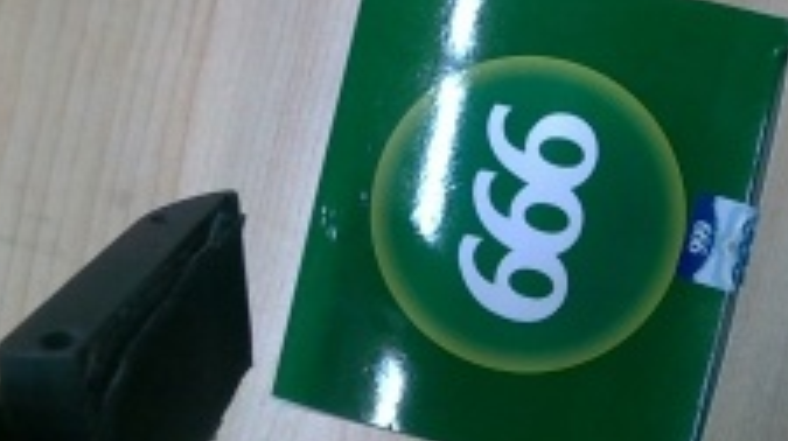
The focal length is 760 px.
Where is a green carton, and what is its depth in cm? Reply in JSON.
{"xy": [530, 232], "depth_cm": 12.9}
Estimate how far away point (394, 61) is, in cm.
13.1
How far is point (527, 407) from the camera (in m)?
0.129
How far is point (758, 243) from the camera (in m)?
0.200
